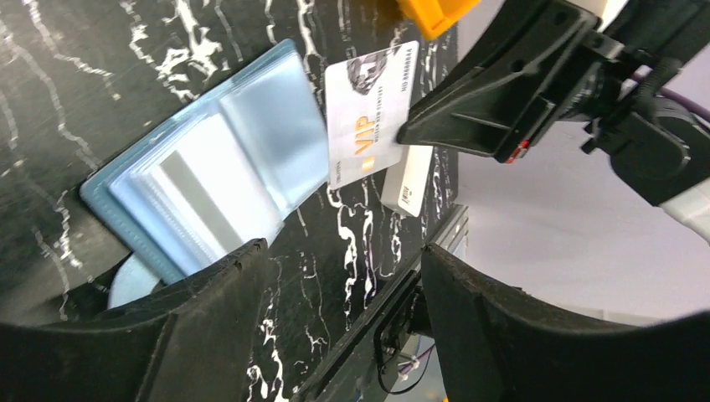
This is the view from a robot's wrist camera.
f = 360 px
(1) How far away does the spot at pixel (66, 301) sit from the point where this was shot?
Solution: Approx. 0.157 m.
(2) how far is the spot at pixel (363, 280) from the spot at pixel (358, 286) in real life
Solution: Approx. 0.012 m.
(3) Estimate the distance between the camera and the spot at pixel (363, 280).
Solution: Approx. 0.395 m.
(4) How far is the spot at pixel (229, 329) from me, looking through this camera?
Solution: Approx. 0.102 m.
